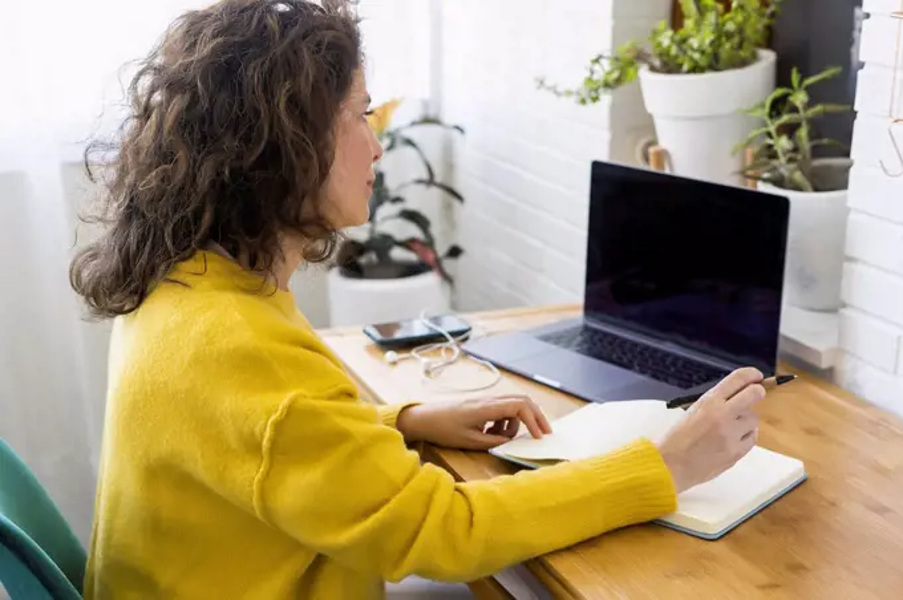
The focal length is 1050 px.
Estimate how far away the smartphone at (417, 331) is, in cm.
161.0
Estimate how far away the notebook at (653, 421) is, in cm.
115.1
